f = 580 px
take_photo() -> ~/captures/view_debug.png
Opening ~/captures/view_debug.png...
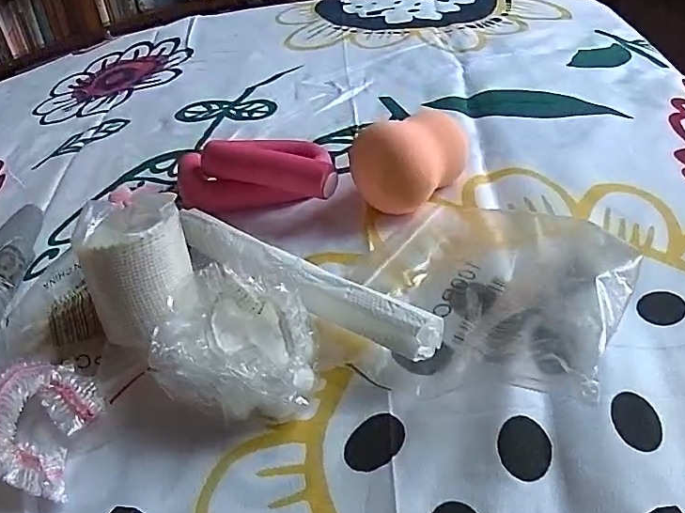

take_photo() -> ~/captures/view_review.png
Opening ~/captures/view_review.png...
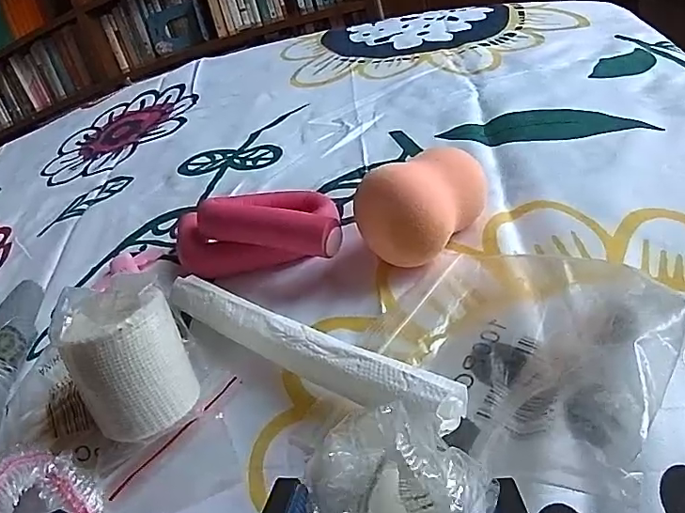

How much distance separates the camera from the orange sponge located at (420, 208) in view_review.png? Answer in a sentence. It's 195 millimeters away.
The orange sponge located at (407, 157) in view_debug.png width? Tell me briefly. Close to 36 millimeters.
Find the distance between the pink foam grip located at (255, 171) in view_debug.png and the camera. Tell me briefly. About 232 millimeters.
